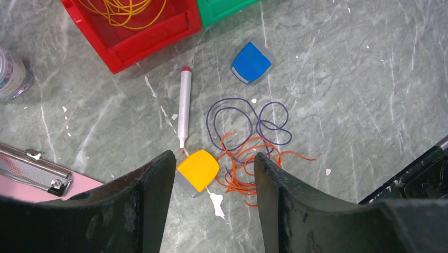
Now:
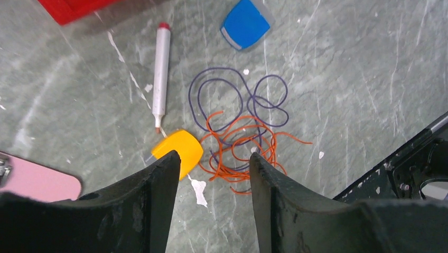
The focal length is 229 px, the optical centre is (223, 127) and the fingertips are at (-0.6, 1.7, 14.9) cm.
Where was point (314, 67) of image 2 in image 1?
[314, 94]
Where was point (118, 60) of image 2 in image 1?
[152, 96]
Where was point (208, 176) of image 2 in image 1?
[224, 189]
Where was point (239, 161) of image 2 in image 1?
[251, 176]
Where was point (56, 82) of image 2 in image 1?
[106, 114]
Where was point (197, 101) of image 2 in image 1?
[213, 126]
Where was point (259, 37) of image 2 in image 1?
[263, 72]
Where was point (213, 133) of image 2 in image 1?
[227, 152]
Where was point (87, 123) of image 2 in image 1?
[128, 145]
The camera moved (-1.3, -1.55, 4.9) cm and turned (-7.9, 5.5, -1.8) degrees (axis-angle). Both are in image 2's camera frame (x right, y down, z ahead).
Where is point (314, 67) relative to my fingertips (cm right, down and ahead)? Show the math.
Match in image 1: (314, 94)
Lens distortion: small
With the camera's turn undone = (314, 94) rotated by (7.9, -5.5, 1.8) degrees = (293, 65)
Disparity in x = 293 - 314 = -21 px
Pixels from centre = 293 - 223 = 70 px
Depth = (focal length · move right - pixels from centre · move ahead) / disparity = (229 · (-1.3) - 70 · 4.9) / (-21) = (-297.7 - 343) / (-21) = -640.7 / (-21) = 30.5 cm
Right of the camera ≈ 12.2 cm
Down from the camera ≈ -8.2 cm
From the fingertips = (right, down, depth) - fingertips = (12.2, -8.2, 30.5) - (-0.6, 1.7, 14.9) = (12.8, -9.9, 15.6) cm
Between the fingers? no
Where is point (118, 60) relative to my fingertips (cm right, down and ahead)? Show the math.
Match in image 1: (152, 96)
Lens distortion: small
With the camera's turn undone = (152, 96) rotated by (7.9, -5.5, 1.8) degrees = (126, 58)
Disparity in x = 126 - 118 = 8 px, too small to triangulate
Estimated depth ≈ 22.5 cm
Right of the camera = (x - centre x) · depth / focal length = (118 - 223) · 22.5 / 229 = -10.3 cm
Down from the camera = (y - centre y) · depth / focal length = (60 - 127) · 22.5 / 229 = -6.6 cm
From the fingertips = (right, down, depth) - fingertips = (-10.3, -6.6, 22.5) - (-0.6, 1.7, 14.9) = (-9.7, -8.3, 7.6) cm
Between the fingers? no
